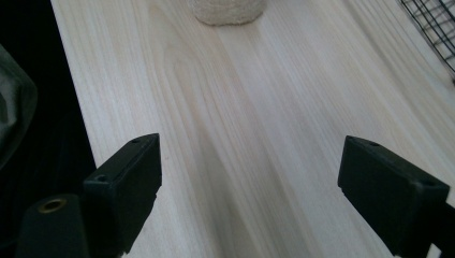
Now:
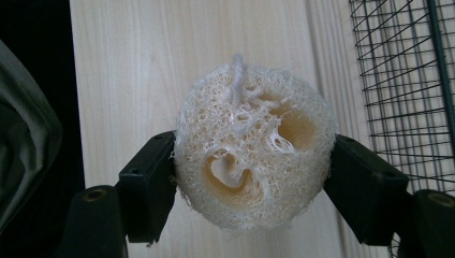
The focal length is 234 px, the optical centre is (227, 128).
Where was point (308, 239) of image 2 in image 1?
[335, 49]
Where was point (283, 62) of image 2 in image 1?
out of view
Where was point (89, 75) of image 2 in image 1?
out of view
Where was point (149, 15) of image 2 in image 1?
out of view
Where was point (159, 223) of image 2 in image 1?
on the gripper
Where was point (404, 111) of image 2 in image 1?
out of view
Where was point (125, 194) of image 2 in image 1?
on the gripper
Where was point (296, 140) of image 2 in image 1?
out of view
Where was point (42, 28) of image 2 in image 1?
out of view
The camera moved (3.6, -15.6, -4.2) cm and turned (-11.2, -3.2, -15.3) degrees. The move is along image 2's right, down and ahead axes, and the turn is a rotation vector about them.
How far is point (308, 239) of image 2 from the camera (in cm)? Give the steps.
Match in image 1: (335, 49)
Lens distortion: small
Corrected for the turn = (335, 49) rotated by (11.2, 3.2, 15.3) degrees = (386, 29)
Parallax in y = 29 - 239 = -210 px
Pixels from centre = 29 - 128 = -99 px
Depth = (focal length × move down - pixels from centre × move ahead) / parallax = (234 × (-15.6) - (-99) × (-4.2)) / (-210) = (-3650.4 - 415.8) / (-210) = -4066.2 / (-210) = 19.4 cm
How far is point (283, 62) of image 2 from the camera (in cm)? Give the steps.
Match in image 1: out of view, so can't triangulate
Depth by eye ≈ 20.3 cm
